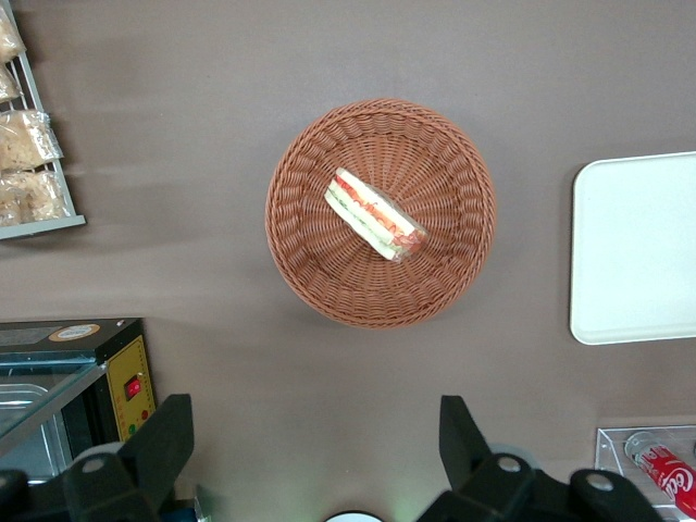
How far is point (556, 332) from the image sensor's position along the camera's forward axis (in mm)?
623

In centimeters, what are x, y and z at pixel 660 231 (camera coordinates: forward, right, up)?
(58.2, 43.0, 5.0)

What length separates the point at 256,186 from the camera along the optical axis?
0.59 metres

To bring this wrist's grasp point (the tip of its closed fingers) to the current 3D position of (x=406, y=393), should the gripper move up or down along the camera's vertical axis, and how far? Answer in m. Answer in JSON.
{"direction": "down", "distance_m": 0.144}

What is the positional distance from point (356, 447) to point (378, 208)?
1.331ft

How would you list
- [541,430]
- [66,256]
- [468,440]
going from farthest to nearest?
[541,430]
[66,256]
[468,440]

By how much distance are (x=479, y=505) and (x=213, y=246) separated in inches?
22.65

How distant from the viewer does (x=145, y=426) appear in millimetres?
123

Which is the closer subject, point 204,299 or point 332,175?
point 332,175

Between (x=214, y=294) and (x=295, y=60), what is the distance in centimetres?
34.5

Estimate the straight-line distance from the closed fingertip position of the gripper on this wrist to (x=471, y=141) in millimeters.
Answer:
430

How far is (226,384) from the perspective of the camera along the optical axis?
0.66 metres

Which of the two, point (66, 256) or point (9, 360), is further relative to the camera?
point (66, 256)

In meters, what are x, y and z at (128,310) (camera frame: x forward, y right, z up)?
(0.636, -0.336, -0.066)

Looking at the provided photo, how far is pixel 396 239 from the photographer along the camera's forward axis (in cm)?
47.2

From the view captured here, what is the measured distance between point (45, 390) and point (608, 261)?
0.77 meters

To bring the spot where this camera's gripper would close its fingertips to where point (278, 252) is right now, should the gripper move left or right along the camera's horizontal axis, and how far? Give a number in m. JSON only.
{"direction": "left", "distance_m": 0.082}

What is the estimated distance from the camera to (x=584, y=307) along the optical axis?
61.1cm

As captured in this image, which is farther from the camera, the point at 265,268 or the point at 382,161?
the point at 265,268

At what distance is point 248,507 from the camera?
2.336 feet

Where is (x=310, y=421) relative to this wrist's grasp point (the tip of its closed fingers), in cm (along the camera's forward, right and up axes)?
(50.7, -5.2, -19.4)

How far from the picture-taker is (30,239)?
2.017 feet

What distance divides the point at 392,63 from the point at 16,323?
668 millimetres

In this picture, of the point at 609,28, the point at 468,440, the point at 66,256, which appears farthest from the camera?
the point at 66,256

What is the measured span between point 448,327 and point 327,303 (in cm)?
18.8

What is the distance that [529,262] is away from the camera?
60.0 cm

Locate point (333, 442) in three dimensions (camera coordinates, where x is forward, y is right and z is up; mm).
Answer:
(678, -28, -282)
